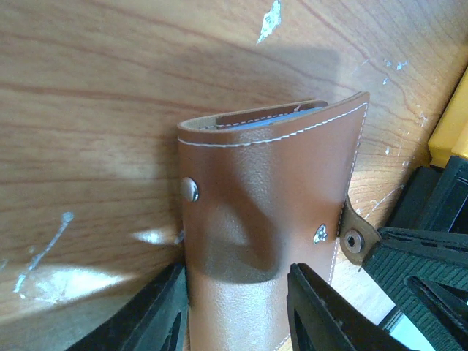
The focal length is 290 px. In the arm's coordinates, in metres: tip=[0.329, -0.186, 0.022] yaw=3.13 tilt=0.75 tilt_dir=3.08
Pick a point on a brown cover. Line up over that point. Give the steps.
Brown cover: at (272, 182)
Spot straight below the gripper: (235, 281)
Gap right in the image ~ 0.007 m
Gap up in the image ~ 0.038 m
Image right, in the arm's axes = (cos(yaw), sin(yaw)) = (cos(3.13), sin(3.13)) = (-1.000, 0.012)
Image up, in the arm's axes = (-sin(yaw), cos(yaw)) = (-0.012, -1.000)
Move = gap right * image right + gap up * image up = 0.007 * (-1.000, 0.012) + 0.038 * (-0.012, -1.000) = (-0.007, -0.038) m
Goal = tip + move = (0.329, -0.186) + (-0.007, -0.038) = (0.322, -0.224) m
Length of the move = sqrt((-0.007)**2 + (-0.038)**2) = 0.039 m
Lined up before the move (within 0.02 m)? 0.039 >= 0.02, so no
